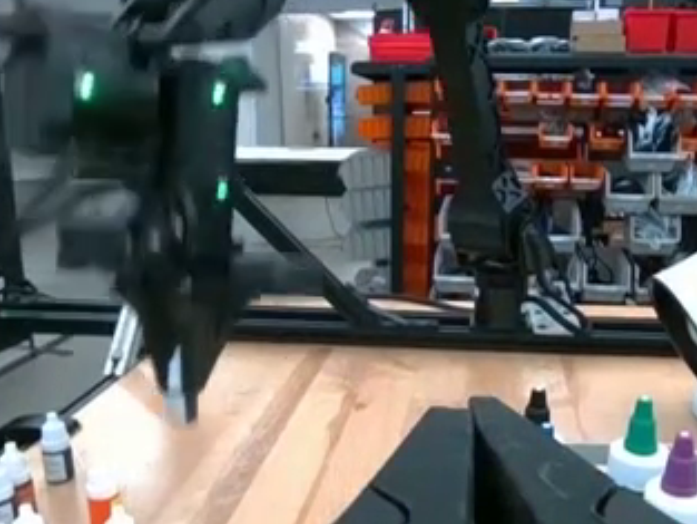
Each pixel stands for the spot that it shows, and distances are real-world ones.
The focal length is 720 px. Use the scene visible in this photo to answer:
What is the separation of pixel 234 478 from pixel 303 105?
4331 millimetres

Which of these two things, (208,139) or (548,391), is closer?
(208,139)

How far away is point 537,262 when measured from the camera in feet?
2.380

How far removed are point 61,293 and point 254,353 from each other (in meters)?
0.276

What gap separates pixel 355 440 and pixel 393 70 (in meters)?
2.171

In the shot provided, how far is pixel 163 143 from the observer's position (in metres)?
0.424

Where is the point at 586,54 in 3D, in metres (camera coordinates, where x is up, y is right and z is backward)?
(0.614, 0.710, -2.129)

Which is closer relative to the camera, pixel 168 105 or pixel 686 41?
pixel 168 105

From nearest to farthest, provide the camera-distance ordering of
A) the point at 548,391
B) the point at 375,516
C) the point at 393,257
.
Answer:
the point at 375,516, the point at 548,391, the point at 393,257

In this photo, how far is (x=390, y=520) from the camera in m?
0.066

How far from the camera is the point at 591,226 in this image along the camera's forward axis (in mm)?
2289

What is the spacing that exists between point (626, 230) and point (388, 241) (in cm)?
93.9

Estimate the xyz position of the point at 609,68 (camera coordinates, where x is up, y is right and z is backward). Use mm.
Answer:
(575, 777, -2126)

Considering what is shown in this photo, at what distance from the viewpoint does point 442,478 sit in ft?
0.247

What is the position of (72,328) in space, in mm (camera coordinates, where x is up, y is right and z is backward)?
(-77, -312, -839)

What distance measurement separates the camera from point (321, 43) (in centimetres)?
460.4

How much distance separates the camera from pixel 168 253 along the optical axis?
425mm

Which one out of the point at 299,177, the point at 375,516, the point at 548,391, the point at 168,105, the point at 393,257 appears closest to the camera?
the point at 375,516

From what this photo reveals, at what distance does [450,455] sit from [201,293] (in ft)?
1.241

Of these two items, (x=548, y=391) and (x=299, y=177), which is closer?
(x=548, y=391)

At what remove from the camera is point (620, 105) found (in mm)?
2111

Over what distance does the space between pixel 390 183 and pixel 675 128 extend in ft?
3.392

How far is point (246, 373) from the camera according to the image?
0.694m
